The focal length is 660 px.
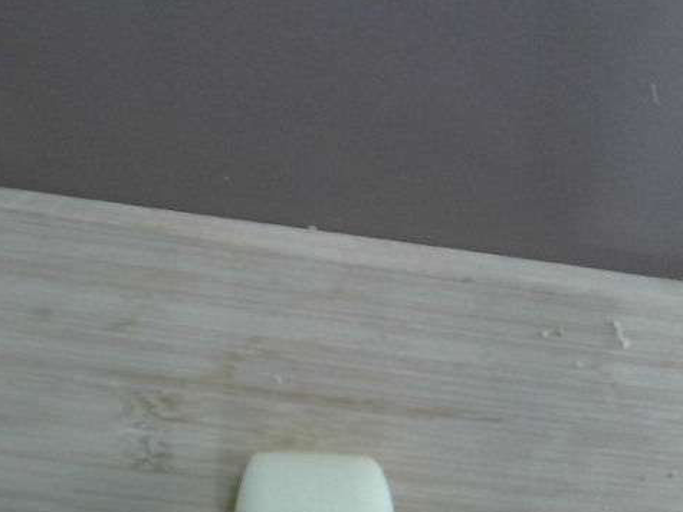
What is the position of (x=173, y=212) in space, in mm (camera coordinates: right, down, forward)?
(-41, -11, 161)

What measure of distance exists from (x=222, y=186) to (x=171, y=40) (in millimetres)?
37

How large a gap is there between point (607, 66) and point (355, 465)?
0.384 feet

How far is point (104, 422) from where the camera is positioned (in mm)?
159

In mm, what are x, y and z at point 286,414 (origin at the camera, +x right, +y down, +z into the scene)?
(-13, 39, 164)

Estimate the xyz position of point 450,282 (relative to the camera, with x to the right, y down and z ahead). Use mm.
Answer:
(26, 6, 160)

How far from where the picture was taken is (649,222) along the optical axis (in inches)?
7.08

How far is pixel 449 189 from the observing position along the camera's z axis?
17.3 centimetres

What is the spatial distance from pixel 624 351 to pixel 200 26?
131mm

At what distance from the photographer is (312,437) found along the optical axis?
0.544ft

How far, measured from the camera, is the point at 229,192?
0.548 ft

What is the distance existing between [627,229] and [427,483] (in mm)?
85

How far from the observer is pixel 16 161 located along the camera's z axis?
6.30 inches

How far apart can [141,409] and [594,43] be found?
0.471 ft

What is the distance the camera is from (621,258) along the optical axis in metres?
0.18

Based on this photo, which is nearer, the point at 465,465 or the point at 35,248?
the point at 35,248

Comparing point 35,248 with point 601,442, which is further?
point 601,442

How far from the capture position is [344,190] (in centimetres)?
17.0

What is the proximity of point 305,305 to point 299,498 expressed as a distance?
0.04 metres

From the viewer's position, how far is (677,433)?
17.5cm
